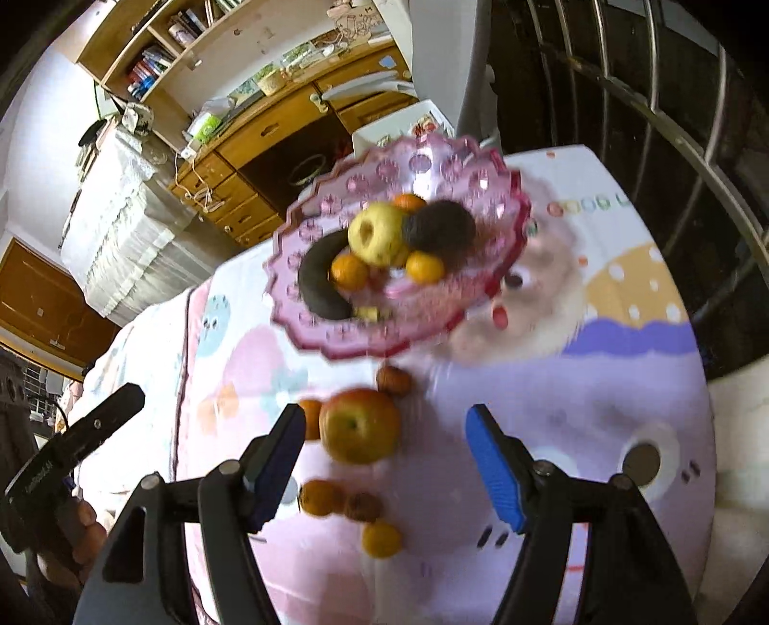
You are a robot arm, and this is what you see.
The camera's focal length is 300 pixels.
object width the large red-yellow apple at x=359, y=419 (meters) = 0.06
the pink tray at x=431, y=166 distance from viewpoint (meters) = 0.30
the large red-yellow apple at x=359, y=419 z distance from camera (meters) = 0.21
